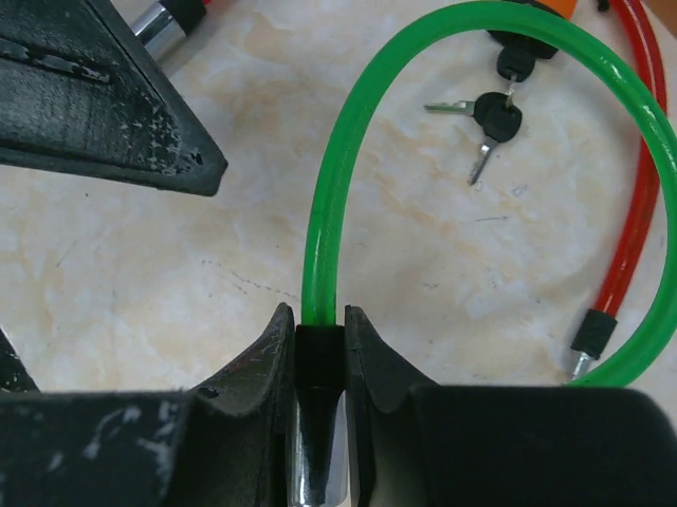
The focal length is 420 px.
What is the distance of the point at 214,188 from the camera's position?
0.11 meters

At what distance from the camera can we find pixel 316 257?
0.488ft

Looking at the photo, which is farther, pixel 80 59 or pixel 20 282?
pixel 20 282

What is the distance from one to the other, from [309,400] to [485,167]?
187mm

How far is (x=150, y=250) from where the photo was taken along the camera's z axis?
0.845 ft

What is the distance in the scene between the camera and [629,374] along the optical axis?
0.17m

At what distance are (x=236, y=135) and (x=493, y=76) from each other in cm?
16.9

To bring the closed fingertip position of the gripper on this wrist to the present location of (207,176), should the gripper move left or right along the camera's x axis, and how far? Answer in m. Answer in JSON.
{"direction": "left", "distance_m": 0.031}

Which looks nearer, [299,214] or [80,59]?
[80,59]

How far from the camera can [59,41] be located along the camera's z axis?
0.296 ft

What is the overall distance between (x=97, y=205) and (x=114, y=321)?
75 millimetres

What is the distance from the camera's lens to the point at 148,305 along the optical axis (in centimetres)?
25.4

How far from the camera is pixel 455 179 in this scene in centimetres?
25.8

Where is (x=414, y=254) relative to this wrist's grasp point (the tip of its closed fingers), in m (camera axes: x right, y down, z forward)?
(0.050, -0.022, 0.104)

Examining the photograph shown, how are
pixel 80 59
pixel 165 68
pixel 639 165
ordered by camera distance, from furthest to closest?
pixel 165 68, pixel 639 165, pixel 80 59

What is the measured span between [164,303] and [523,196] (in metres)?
0.23

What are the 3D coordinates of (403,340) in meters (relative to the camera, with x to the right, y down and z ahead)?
(0.039, 0.050, 0.248)

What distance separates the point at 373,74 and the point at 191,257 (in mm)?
159

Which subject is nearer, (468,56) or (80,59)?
(80,59)

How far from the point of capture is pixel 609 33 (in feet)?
0.87

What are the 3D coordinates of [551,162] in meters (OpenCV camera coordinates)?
(0.133, -0.059, 0.257)

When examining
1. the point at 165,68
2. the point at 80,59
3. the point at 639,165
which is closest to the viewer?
the point at 80,59

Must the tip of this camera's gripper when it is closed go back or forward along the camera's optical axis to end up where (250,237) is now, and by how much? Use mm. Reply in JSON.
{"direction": "forward", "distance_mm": 108}

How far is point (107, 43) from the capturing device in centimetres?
9.4

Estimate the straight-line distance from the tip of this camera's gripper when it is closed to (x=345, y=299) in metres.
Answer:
0.10

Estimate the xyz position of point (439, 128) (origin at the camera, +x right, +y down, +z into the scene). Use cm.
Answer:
(6.4, -8.1, 26.1)

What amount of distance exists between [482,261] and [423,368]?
0.07 meters
